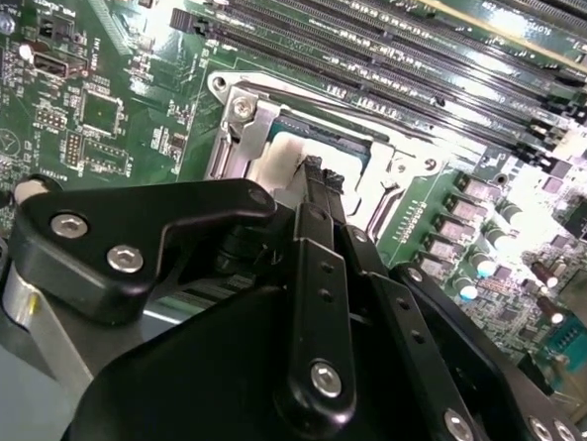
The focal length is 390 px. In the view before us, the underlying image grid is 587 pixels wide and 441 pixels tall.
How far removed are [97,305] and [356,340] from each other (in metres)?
0.053

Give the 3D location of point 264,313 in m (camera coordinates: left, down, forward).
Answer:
(0.006, 0.019, 0.081)

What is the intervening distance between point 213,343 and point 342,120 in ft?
0.376

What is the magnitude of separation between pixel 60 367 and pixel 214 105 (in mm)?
119

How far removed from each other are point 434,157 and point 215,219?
0.108m

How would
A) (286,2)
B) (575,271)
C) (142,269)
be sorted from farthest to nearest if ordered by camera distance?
(575,271)
(286,2)
(142,269)

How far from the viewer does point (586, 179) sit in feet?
0.554

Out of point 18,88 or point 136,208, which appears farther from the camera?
point 18,88

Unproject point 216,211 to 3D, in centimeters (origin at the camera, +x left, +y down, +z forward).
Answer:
(1.9, -0.2, 9.7)

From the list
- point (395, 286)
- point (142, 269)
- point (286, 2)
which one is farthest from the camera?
point (286, 2)

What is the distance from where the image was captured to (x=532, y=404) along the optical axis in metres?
0.085

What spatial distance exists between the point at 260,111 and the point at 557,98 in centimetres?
11.4

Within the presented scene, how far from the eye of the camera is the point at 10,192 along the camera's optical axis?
182 millimetres

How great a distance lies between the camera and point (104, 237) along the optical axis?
0.073m

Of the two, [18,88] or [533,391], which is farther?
[18,88]

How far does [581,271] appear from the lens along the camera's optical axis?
0.186m

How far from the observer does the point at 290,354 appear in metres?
0.065

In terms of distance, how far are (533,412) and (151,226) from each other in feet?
0.290

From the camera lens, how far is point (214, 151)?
0.165 m

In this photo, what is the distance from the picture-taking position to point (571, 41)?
0.144 m

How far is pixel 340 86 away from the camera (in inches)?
6.05

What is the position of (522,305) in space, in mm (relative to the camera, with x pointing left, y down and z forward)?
(-114, 42, 198)
